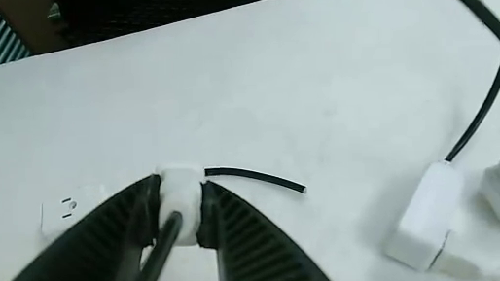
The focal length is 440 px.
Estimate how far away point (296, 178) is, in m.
0.284
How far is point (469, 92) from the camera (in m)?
0.284
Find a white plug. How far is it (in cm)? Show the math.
Pixel: (416, 242)
Edges: (404, 263), (455, 170)
Span in the image = √((455 − 404)² + (263 − 170)²) = 106 px
True span ≈ 5.5 cm
Distance from the camera = focal length × true span ÷ span in the image = 440 × 5.5 ÷ 106 = 22.8 cm
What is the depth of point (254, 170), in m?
0.298
